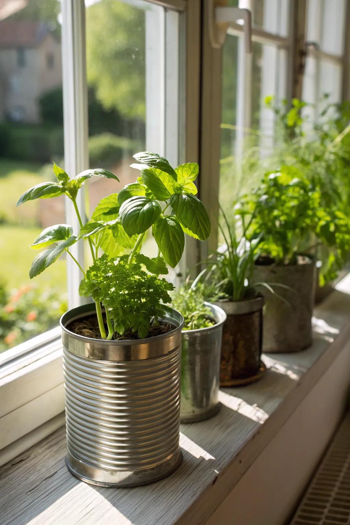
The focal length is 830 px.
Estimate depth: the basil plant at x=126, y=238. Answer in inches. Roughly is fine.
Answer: 30 in
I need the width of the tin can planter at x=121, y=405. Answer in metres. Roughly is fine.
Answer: 0.10 m
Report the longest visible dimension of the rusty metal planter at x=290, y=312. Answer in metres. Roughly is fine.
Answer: 0.11 m
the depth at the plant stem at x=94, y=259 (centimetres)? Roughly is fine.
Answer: 75 cm
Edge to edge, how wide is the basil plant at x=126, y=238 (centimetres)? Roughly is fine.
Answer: 17 cm
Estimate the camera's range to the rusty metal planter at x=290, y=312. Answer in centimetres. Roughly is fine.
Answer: 108 cm
